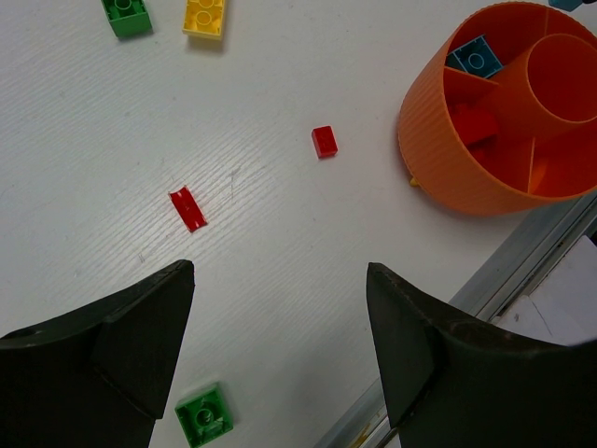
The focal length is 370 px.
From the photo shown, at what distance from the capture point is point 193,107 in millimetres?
313

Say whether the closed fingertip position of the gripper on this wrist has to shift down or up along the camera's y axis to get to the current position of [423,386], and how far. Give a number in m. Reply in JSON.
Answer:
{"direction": "down", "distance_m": 0.020}

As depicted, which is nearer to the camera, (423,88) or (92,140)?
(423,88)

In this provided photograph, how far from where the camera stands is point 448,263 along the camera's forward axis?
0.327 metres

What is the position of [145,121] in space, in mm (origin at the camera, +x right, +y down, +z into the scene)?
(-122, -88, 305)

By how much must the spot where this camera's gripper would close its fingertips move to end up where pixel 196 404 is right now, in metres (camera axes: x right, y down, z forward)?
(-0.063, 0.110, 0.112)

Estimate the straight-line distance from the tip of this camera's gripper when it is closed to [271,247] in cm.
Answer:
15.6

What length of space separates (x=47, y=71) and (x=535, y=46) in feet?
1.194

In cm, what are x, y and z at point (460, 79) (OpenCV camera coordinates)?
(11.7, -10.2, 25.1)

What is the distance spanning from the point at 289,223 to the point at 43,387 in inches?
9.99

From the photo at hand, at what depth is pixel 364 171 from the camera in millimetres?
328

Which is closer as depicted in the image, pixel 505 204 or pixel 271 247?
pixel 505 204

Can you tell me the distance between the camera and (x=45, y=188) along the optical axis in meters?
0.285

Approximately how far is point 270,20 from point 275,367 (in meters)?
0.306

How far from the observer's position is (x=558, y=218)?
13.85 inches

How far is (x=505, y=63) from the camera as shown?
0.304m

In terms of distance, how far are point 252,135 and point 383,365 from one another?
0.794ft

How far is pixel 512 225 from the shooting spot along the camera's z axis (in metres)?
0.342

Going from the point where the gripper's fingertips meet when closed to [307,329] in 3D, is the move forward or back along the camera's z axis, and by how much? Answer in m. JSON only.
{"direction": "forward", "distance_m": 0.150}

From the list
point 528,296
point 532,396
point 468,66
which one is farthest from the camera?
point 528,296

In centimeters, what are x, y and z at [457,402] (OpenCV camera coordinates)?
(3.0, 3.2, 6.6)

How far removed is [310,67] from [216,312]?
0.231 meters

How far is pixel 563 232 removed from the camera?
35.0 cm

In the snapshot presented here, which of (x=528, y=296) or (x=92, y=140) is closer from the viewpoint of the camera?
(x=92, y=140)

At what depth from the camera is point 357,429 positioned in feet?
0.966

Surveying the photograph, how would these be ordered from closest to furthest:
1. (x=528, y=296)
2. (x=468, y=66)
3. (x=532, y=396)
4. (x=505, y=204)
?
(x=532, y=396)
(x=505, y=204)
(x=468, y=66)
(x=528, y=296)

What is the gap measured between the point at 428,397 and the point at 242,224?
0.780 feet
